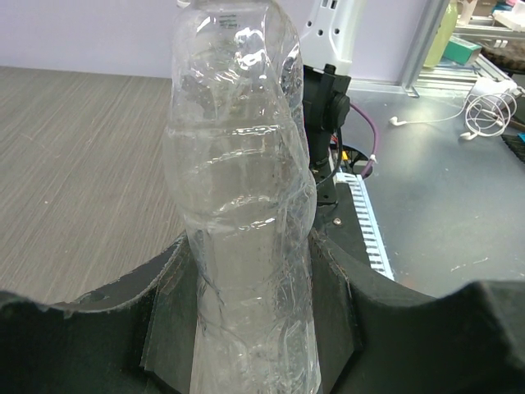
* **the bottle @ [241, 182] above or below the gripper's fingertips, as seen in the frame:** above
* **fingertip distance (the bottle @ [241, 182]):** 60 millimeters
